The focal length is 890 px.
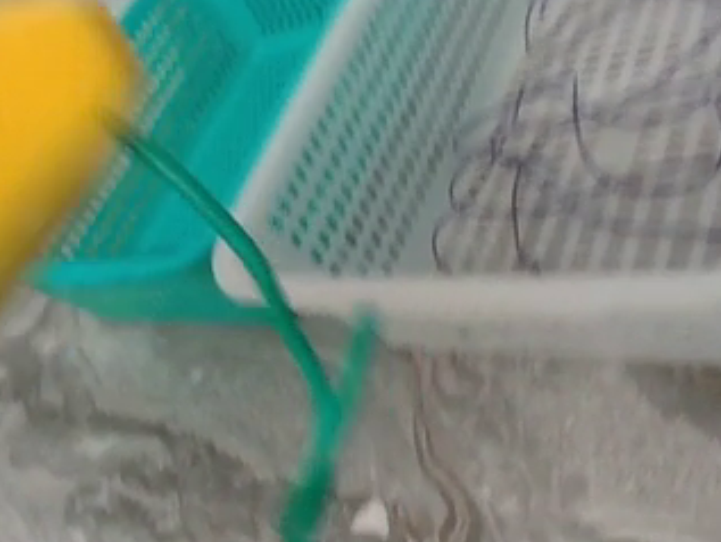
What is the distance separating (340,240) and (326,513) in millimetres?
136

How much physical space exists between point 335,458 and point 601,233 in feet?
0.56

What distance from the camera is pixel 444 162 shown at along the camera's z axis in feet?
1.69

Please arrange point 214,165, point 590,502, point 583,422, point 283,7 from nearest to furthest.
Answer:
point 590,502 → point 583,422 → point 214,165 → point 283,7

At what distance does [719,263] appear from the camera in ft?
1.27

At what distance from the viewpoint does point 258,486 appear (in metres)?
0.46

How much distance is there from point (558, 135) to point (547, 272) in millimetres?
96

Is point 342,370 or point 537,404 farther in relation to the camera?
point 342,370

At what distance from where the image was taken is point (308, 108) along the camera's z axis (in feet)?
1.51

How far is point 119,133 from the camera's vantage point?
0.11 metres

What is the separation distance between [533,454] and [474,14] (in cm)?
29.1

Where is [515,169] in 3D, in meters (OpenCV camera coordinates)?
(0.086, -0.056, 0.495)

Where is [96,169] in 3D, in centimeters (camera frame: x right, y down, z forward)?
(-3.2, -1.2, 10.9)

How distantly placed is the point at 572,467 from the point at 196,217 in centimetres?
37.1

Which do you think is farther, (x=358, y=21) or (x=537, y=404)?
(x=358, y=21)

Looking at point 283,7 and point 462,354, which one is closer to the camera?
point 462,354

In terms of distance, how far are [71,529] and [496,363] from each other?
0.28 metres

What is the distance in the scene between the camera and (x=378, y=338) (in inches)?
18.61

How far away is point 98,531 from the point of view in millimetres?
505

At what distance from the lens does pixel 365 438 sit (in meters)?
0.44

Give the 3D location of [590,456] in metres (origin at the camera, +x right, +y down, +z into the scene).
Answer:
(0.096, 0.078, 0.371)

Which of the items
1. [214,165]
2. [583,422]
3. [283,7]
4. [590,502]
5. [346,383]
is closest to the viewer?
[590,502]

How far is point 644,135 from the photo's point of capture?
1.502ft
